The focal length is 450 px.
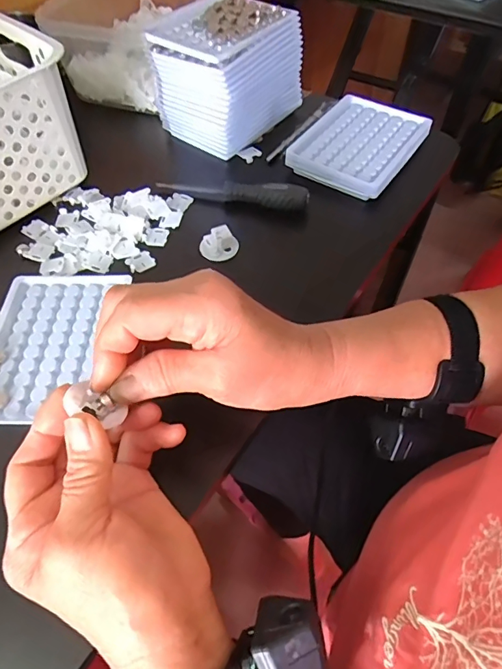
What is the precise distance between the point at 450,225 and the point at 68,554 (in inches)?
61.83

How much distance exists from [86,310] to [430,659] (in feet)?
1.01

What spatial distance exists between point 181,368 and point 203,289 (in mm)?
44

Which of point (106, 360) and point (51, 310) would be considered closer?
point (106, 360)

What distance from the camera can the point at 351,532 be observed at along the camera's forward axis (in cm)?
49.6

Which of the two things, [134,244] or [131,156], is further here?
[131,156]

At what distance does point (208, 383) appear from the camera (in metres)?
0.23

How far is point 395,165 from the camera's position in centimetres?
43.8

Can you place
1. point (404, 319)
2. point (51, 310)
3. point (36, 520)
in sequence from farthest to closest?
point (51, 310)
point (404, 319)
point (36, 520)

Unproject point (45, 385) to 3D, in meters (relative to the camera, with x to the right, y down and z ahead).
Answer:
(-0.144, 0.036, 0.317)

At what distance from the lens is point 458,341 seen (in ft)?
0.98

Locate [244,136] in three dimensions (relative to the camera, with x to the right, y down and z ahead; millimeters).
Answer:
(-7, -196, 445)

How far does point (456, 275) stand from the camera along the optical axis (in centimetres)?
151.7

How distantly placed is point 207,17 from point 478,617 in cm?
49.6

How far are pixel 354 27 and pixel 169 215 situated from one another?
64.0 centimetres

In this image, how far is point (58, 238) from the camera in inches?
15.98

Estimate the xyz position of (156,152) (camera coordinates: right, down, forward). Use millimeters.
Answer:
(-107, -206, 511)

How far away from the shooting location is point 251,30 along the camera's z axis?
411mm

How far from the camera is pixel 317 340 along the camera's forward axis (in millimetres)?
262

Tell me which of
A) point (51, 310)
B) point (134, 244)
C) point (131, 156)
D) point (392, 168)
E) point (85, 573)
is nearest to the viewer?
point (85, 573)

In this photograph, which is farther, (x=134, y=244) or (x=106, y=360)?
(x=134, y=244)

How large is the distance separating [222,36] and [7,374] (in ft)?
1.11

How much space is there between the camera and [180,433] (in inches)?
9.83
